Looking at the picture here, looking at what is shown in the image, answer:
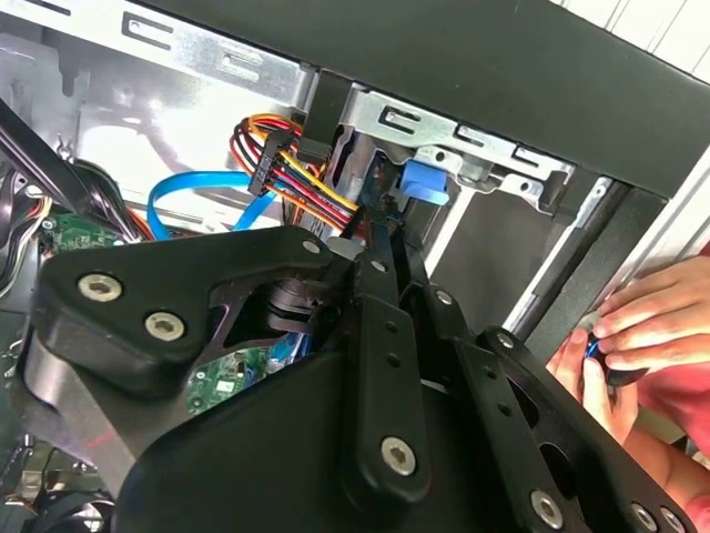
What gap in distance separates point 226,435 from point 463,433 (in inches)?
1.73

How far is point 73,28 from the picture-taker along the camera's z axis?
10.4 cm

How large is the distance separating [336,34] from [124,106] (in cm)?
20.7

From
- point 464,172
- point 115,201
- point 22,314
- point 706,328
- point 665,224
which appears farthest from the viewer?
point 665,224

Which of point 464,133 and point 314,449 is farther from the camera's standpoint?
point 464,133

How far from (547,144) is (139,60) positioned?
23.4 centimetres

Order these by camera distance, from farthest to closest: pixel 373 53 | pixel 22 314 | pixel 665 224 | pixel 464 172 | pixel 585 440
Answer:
pixel 665 224 > pixel 22 314 > pixel 464 172 > pixel 373 53 > pixel 585 440

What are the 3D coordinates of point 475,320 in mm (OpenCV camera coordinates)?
(66, 30, 236)

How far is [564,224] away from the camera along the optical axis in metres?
0.158

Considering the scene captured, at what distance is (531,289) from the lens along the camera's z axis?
0.175 m

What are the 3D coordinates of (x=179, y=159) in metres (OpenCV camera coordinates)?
(-0.114, -0.069, 0.288)

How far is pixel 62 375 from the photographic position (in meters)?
0.066

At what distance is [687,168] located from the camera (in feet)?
0.486

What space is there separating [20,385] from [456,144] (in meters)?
0.122

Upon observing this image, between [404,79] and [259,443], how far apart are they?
0.099 meters

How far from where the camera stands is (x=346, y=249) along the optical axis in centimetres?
13.2

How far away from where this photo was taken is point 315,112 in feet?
0.406

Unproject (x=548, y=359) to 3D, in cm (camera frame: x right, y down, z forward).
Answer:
(8.4, 4.0, 18.7)

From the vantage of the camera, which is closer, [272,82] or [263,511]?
[263,511]

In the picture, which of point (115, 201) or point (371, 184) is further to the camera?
point (115, 201)

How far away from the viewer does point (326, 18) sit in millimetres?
110

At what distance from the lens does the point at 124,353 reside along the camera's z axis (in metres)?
0.063

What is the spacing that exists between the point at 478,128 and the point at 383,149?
0.115 ft
